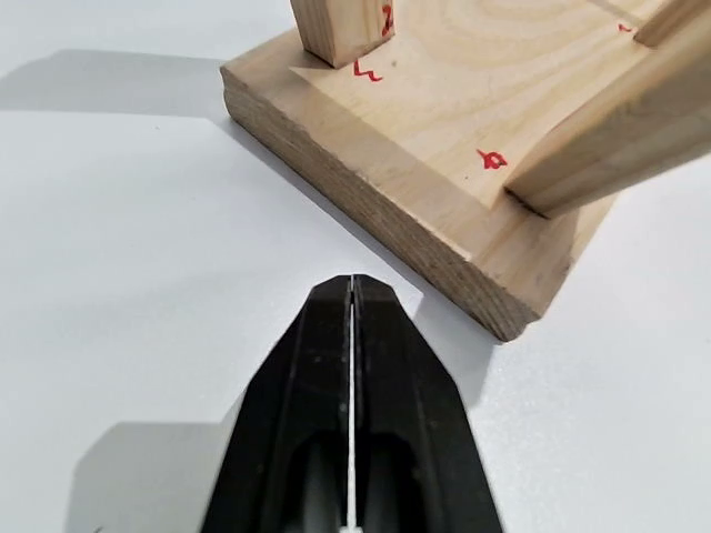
1. Where along the depth axis is pixel [616, 412], counting from the camera? Report lengths in mm.
The distance between the lens and pixel [616, 412] is 115 mm.
2. Where along the depth axis is pixel [598, 193], counting from the camera? Report lengths in mm.
The distance between the lens and pixel [598, 193] is 99 mm.
3. Where along the depth axis is pixel [287, 243], counting from the camera? Report lengths in mm.
The distance between the lens and pixel [287, 243] is 133 mm.
4. Where along the depth axis is pixel [466, 152], counting from the camera? Report lengths in mm.
The distance between the lens and pixel [466, 152] is 129 mm.
5. Where along the depth axis is pixel [266, 297], counting from the camera? Report lengths in mm.
The distance between the lens and pixel [266, 297] is 122 mm.
6. Where along the depth axis is pixel [617, 438], counting from the camera? Report lengths in mm.
The distance between the lens and pixel [617, 438] is 112 mm.
7. How far is pixel [616, 412] to pixel [287, 243]? Report lengths in mm.
The distance separating pixel [616, 412] and pixel [287, 243] is roughly 132 mm.
8. What depth would a depth sensor at the camera report for pixel [202, 130]? Report lengths in mm.
From the look of it, pixel [202, 130] is 153 mm from the camera.
